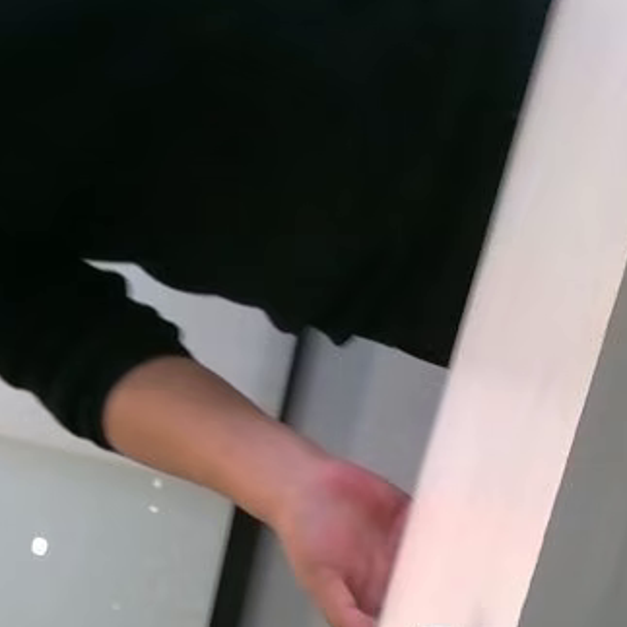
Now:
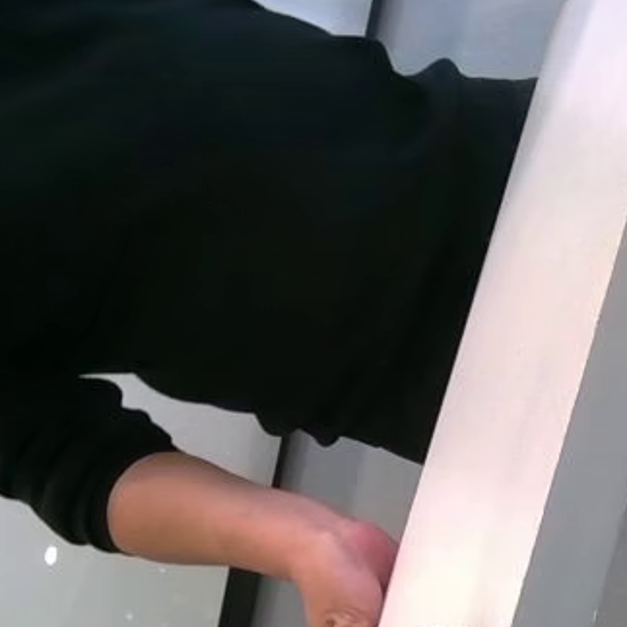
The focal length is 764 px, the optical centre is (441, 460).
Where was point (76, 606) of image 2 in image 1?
[75, 573]
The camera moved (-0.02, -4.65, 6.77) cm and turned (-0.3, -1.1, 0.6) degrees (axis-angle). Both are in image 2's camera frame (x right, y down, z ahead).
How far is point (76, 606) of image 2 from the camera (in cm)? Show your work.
In image 1: (75, 573)
Lens distortion: small
Corrected for the turn = (75, 573) rotated by (0.3, 1.1, -0.6) degrees = (94, 572)
Parallax in y = 572 − 606 = -34 px
Pixels from centre = 572 − 460 = 112 px
Depth = (focal length × move down − pixels from centre × move ahead) ÷ parallax = (764 × (-4.65) − 112 × 6.77) ÷ (-34) = (-3552.6 − 758.24) ÷ (-34) = -4310.84 ÷ (-34) = 126.8 cm
